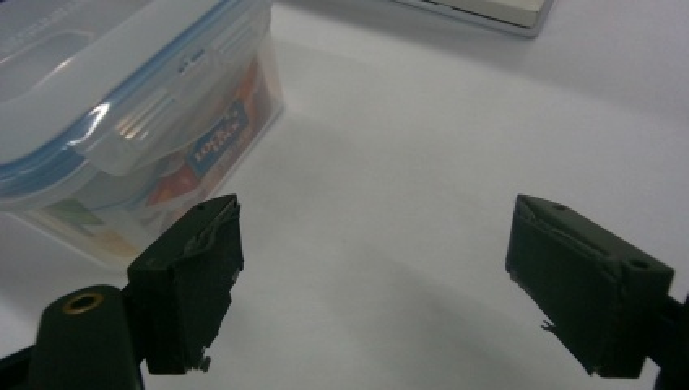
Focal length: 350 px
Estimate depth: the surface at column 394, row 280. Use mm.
142 mm
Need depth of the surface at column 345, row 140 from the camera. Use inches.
7.1 in
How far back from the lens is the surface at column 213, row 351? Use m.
0.131 m
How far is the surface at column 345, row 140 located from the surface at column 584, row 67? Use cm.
14.4 cm
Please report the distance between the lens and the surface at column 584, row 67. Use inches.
7.8 in
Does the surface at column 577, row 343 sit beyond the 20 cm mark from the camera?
no
